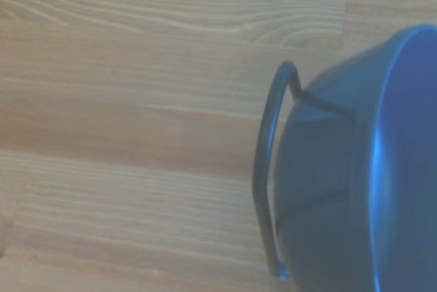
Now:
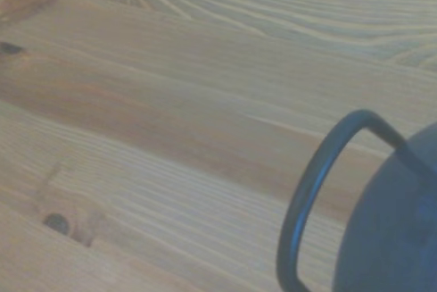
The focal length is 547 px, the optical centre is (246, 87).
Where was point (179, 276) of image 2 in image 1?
[103, 258]
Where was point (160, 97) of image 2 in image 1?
[48, 103]
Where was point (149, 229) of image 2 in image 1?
[63, 224]
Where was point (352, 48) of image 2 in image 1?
[224, 35]
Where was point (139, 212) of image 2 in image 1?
[49, 212]
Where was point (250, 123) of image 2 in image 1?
[145, 112]
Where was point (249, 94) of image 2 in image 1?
[139, 86]
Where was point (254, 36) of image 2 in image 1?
[134, 34]
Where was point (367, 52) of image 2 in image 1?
[237, 37]
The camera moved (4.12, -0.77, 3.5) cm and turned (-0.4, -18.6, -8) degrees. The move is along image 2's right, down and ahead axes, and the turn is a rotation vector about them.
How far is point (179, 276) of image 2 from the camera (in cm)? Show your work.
Match in image 1: (103, 258)
Lens distortion: small
Corrected for the turn = (103, 258) rotated by (0.4, 18.6, 8) degrees = (262, 239)
Parallax in x = 262 − 179 = 83 px
Pixels from centre = 262 − 246 = 16 px
Depth = (focal length × move right − pixels from centre × move ahead) ÷ parallax = (547 × 4.12 − 16 × 3.5) ÷ 83 = (2253.64 − 56) ÷ 83 = 2197.64 ÷ 83 = 26.5 cm
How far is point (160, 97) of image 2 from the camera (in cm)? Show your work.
Match in image 1: (48, 103)
Lens distortion: small
Corrected for the turn = (48, 103) rotated by (0.4, 18.6, 8) degrees = (233, 84)
Parallax in x = 233 − 160 = 73 px
Pixels from centre = 233 − 246 = -13 px
Depth = (focal length × move right − pixels from centre × move ahead) ÷ parallax = (547 × 4.12 − (-13) × 3.5) ÷ 73 = (2253.64 − (-45.5)) ÷ 73 = 2299.14 ÷ 73 = 31.5 cm
